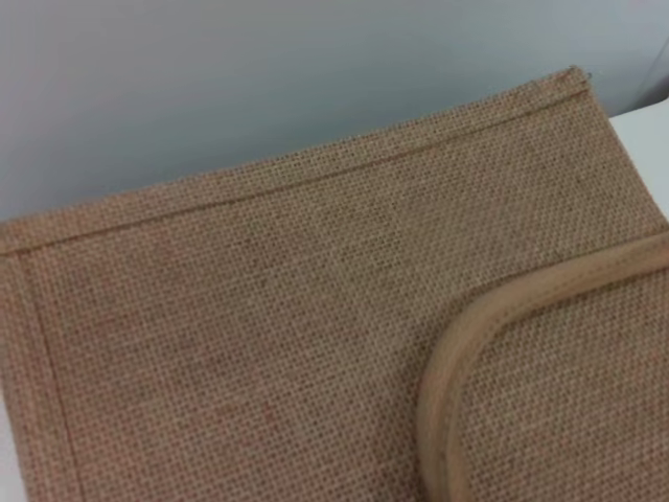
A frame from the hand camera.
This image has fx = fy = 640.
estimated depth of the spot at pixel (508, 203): 25 centimeters
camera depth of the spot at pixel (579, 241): 25 centimeters
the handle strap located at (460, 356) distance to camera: 21 centimeters
